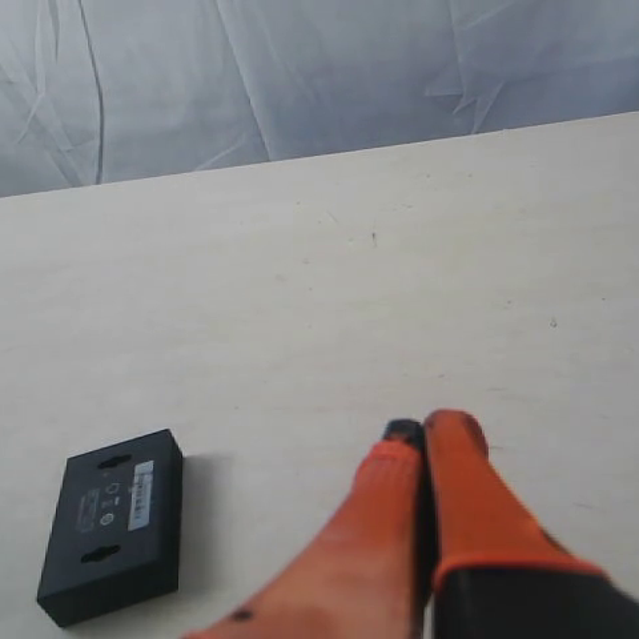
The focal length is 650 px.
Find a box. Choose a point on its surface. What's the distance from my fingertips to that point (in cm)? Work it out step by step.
Where the fingertips would meet: pixel (427, 476), depth ~ 12.0 cm
Box: pixel (112, 526), depth ~ 30.2 cm
Ahead = object depth - fingertip depth = 30.2 - 12.0 = 18.2 cm
Right of the fingertips ~ -14.1 cm
Down from the fingertips ~ 7.3 cm
Straight-line distance = sqrt(ahead**2 + right**2 + down**2) = sqrt(18.2**2 + (-14.1)**2 + 7.3**2) = 24.2 cm
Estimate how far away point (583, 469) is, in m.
0.319
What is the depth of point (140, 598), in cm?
29.5
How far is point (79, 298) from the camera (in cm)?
52.2
